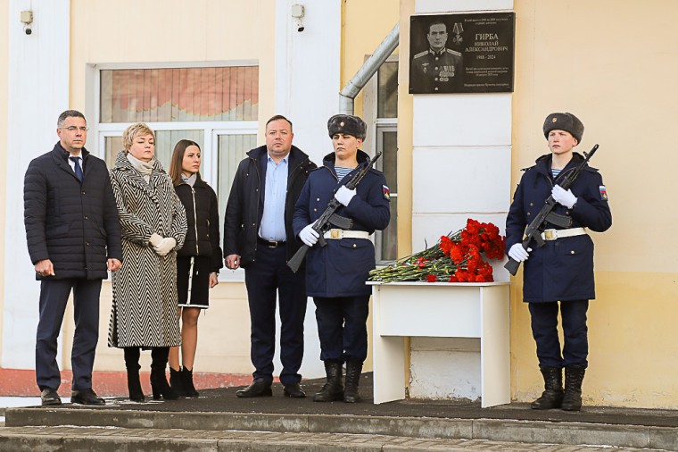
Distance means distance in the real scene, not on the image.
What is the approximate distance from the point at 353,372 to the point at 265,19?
6663 millimetres

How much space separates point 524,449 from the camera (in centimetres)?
977

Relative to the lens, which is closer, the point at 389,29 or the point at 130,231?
the point at 130,231

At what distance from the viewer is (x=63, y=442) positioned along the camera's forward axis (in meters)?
10.8

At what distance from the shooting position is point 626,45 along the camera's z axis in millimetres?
12023

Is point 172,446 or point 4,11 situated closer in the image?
point 172,446

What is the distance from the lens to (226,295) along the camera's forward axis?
18124 mm

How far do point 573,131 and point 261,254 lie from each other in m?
2.55

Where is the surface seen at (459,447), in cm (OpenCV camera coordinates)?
(62, 113, 984)

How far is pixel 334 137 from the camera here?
12360 millimetres

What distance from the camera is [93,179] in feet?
40.2

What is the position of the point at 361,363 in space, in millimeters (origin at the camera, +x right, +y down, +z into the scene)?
(144, 866, 12180)

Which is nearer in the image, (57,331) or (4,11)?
(57,331)

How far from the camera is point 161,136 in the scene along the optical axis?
19.2m

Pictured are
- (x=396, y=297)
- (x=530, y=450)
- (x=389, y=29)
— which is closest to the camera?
(x=530, y=450)

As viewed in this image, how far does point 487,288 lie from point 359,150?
159 centimetres

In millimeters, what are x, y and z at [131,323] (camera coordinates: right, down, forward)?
(-1320, 622, 12259)

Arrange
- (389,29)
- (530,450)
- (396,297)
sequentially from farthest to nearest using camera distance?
1. (389,29)
2. (396,297)
3. (530,450)

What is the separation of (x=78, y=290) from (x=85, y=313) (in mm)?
150

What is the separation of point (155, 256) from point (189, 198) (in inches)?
33.2

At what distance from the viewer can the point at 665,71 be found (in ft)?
39.1

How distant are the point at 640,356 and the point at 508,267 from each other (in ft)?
3.54

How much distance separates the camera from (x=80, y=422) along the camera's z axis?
1149 centimetres
